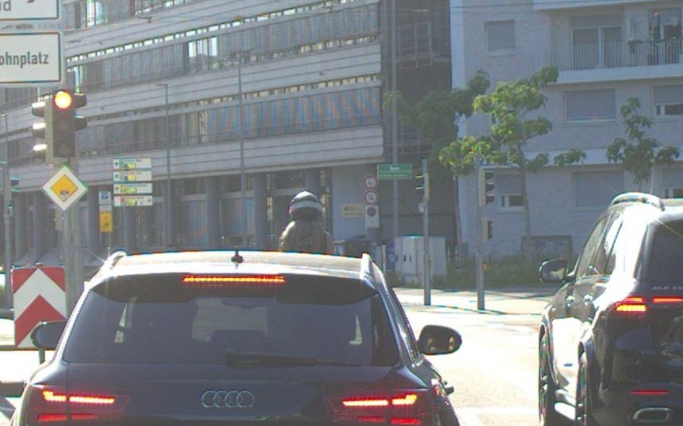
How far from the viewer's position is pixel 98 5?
27913 millimetres

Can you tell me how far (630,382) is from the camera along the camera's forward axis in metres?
17.5

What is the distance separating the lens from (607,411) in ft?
60.5

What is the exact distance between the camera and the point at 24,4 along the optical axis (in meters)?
27.9

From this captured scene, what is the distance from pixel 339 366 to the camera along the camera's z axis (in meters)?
10.6

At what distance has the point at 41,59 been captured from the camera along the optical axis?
27924mm

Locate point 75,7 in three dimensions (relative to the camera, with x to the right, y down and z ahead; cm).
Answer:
(-261, -200, 2792)

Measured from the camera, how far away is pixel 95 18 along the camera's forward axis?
27.9m

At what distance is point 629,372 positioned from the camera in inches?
687

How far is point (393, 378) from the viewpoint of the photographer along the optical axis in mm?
10578
